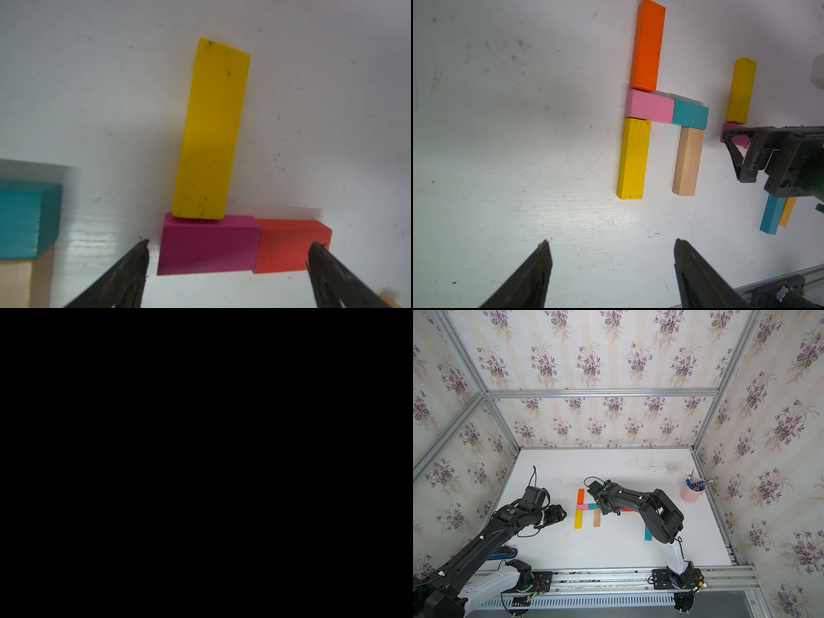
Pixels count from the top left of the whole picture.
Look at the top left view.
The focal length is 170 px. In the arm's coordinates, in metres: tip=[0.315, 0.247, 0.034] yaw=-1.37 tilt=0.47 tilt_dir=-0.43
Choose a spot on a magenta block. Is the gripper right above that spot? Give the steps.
Magenta block: pixel (207, 245)
Where the gripper would land: (225, 238)
Error right in the picture ≈ -0.012 m
Error up in the picture ≈ -0.002 m
Picture right, in the arm's axes = (cos(yaw), sin(yaw)) = (cos(-1.37), sin(-1.37)) = (0.199, -0.980)
Picture up, in the arm's axes = (-sin(yaw), cos(yaw)) = (0.980, 0.199)
Move = error right · picture right + error up · picture up = -0.012 · (0.199, -0.980) + (-0.002) · (0.980, 0.199) = (-0.004, 0.011) m
New position = tip + move = (0.315, 0.247) + (-0.004, 0.011) = (0.311, 0.258) m
Distance to move = √((-0.004)² + 0.011²) = 0.012 m
Lined up (within 0.02 m)? 0.012 < 0.02, so yes
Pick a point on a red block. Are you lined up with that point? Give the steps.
Red block: pixel (284, 248)
Where the gripper would land: (225, 238)
Error right in the picture ≈ 0.042 m
Error up in the picture ≈ -0.013 m
Picture right, in the arm's axes = (cos(yaw), sin(yaw)) = (cos(-1.37), sin(-1.37)) = (0.199, -0.980)
Picture up, in the arm's axes = (-sin(yaw), cos(yaw)) = (0.980, 0.199)
Move = error right · picture right + error up · picture up = 0.042 · (0.199, -0.980) + (-0.013) · (0.980, 0.199) = (-0.004, -0.044) m
New position = tip + move = (0.315, 0.247) + (-0.004, -0.044) = (0.311, 0.203) m
Distance to move = √((-0.004)² + (-0.044)²) = 0.044 m
Lined up (within 0.02 m)? 0.044 ≥ 0.02, so no
